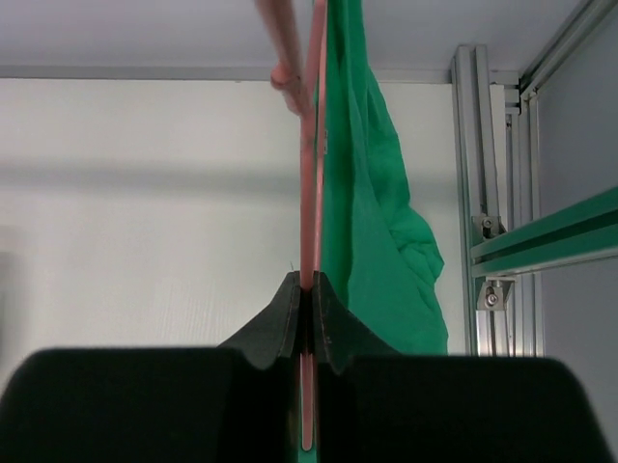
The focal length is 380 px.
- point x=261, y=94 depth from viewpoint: 0.589 m.
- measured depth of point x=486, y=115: 0.516 m.
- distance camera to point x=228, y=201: 0.561 m.
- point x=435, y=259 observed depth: 0.504 m.
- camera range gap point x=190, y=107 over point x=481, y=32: 0.092 m.
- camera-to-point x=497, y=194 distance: 0.491 m.
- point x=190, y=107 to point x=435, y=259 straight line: 0.438 m.
